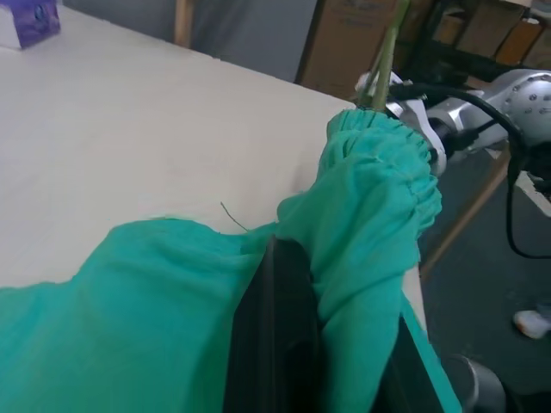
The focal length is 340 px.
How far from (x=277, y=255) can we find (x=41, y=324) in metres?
0.148

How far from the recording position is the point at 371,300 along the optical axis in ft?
0.202

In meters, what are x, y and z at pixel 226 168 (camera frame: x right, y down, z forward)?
(-0.056, -0.046, 0.395)

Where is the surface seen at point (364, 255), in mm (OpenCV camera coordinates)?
(18, 9, 67)

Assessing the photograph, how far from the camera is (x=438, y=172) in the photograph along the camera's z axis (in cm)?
27.3

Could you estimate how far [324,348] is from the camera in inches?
2.45

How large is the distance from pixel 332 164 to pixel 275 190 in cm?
29.8

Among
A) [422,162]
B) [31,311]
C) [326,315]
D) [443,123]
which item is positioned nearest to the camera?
[326,315]

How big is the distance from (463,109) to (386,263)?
28.0cm

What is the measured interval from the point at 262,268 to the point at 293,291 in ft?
0.039

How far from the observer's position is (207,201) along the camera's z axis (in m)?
0.344

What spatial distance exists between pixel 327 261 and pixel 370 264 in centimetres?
1.1

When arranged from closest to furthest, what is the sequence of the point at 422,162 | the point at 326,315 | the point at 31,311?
the point at 326,315 < the point at 422,162 < the point at 31,311

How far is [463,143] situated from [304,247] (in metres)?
0.267

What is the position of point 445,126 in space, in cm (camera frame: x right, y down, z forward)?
(14.4, -7.0, 28.6)

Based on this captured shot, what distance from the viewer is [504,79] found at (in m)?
0.302

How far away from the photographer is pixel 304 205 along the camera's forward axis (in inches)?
3.33

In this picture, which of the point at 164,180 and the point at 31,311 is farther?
the point at 164,180

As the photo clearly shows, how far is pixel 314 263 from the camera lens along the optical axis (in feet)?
0.245

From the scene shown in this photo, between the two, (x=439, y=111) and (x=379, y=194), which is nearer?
(x=379, y=194)

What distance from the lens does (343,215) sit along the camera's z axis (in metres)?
0.074

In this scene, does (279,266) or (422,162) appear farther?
(422,162)

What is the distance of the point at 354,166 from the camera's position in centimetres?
7.9
